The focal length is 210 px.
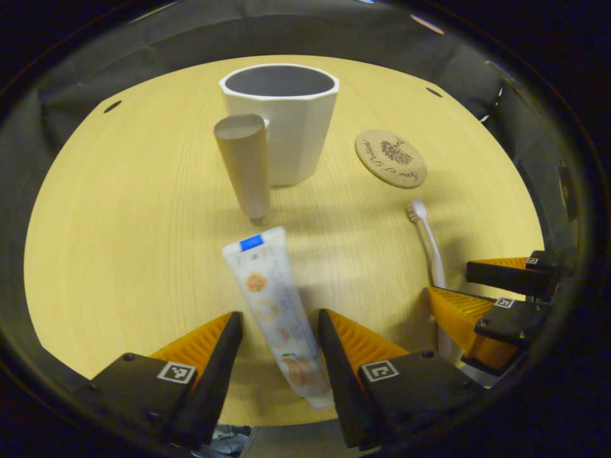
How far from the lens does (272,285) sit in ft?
0.447

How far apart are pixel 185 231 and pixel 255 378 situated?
0.152m

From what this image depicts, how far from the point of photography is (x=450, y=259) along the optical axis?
165 millimetres

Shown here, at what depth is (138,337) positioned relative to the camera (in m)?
0.106

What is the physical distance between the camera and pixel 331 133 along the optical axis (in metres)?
0.205

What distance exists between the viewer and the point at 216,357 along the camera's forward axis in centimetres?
7.5

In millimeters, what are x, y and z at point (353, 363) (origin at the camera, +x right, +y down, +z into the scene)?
(26, 74, 76)

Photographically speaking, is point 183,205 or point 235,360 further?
point 183,205

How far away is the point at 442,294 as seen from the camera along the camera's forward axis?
131mm

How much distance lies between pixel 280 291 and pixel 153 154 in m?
0.226

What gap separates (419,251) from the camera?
163 mm

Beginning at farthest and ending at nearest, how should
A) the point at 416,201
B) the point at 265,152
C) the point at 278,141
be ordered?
the point at 416,201 > the point at 278,141 > the point at 265,152

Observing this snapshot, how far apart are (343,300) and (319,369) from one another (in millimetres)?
65

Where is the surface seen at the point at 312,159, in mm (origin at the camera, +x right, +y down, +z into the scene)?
(7, -62, 152)

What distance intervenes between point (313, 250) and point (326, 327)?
0.217ft

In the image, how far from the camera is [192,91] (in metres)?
0.239

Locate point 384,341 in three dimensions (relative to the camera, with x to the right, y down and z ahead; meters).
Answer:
(0.048, 0.073, 0.094)

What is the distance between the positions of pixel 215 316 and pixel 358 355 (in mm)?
106

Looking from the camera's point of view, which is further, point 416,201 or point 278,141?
point 416,201

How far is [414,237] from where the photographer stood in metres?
0.168

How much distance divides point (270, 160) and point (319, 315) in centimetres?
13.1

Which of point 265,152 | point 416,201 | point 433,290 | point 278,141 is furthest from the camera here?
point 416,201

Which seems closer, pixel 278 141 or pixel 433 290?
pixel 278 141
